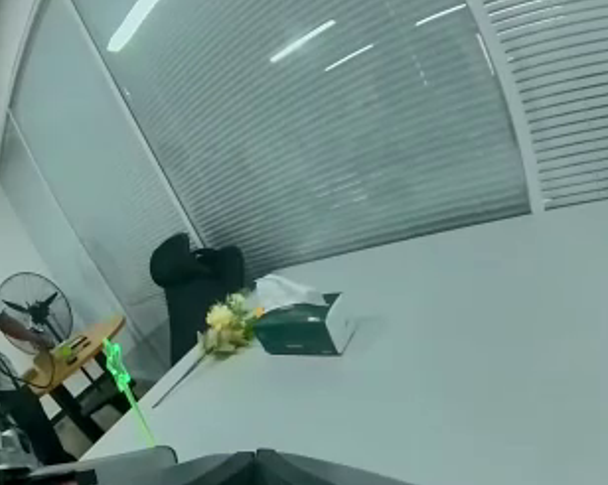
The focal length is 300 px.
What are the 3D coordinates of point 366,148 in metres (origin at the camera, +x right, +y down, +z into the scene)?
(0.161, -0.243, 0.784)

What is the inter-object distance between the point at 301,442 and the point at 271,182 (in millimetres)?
762

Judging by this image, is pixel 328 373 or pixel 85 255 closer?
pixel 328 373

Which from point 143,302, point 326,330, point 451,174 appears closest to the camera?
point 326,330

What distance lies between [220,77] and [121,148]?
1.969 ft

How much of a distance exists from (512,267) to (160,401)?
0.717m

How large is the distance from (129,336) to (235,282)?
1.603 meters

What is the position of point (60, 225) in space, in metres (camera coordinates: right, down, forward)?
(-1.683, -0.192, 1.706)

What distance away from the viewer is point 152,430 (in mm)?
421

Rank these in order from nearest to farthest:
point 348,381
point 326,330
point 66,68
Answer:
point 348,381, point 326,330, point 66,68

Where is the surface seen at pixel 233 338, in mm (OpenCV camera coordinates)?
(-143, 197, 582)

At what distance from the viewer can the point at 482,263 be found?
53.7 centimetres

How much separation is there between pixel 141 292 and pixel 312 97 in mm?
1418

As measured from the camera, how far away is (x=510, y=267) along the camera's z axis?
490 millimetres

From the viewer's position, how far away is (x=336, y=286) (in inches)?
27.59

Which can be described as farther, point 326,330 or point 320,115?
point 320,115

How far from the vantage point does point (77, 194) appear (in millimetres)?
1434

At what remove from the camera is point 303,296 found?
1.544ft

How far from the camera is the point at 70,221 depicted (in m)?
1.608

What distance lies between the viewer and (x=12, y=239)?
2.025m

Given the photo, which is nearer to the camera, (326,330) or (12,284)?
(326,330)

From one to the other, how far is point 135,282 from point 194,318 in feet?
2.618

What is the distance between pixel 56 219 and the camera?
1691mm
